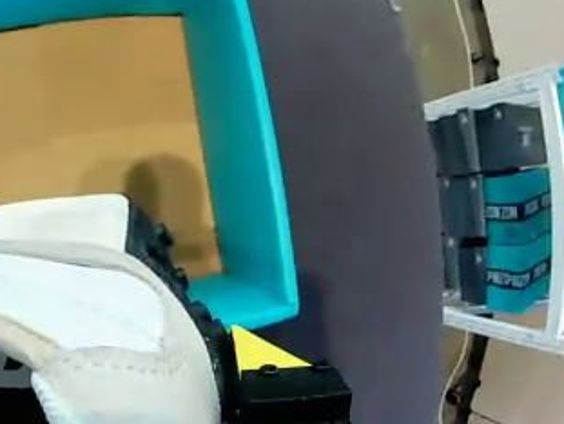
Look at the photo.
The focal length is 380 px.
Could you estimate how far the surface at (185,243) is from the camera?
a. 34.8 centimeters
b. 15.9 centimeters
a
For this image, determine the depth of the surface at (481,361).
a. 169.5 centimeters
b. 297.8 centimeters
a
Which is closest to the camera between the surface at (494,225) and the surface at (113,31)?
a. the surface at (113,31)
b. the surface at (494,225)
a
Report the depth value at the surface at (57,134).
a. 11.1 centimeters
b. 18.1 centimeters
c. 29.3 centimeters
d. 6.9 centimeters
c
